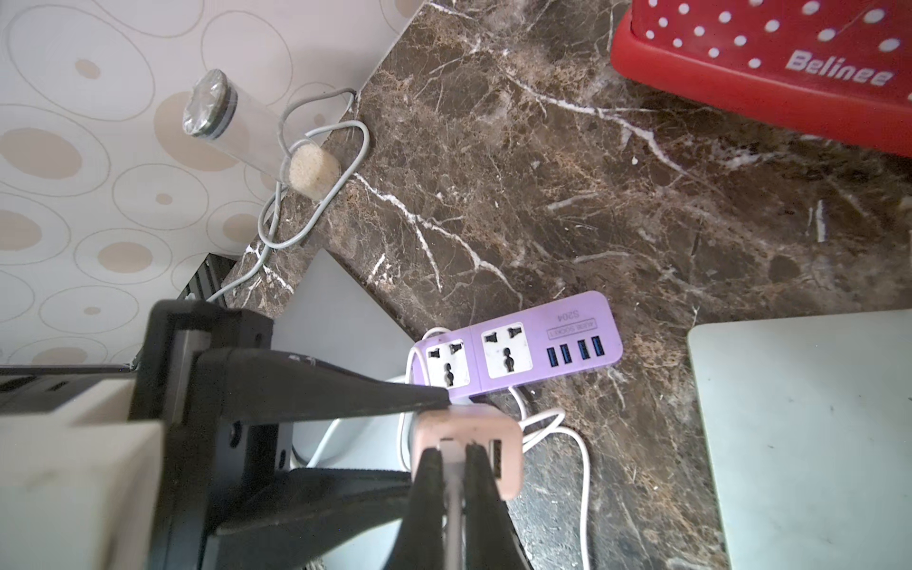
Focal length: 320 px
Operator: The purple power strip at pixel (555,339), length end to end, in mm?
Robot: Approximately 168 mm
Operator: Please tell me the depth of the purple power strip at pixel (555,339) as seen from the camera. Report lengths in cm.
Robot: Approximately 23 cm
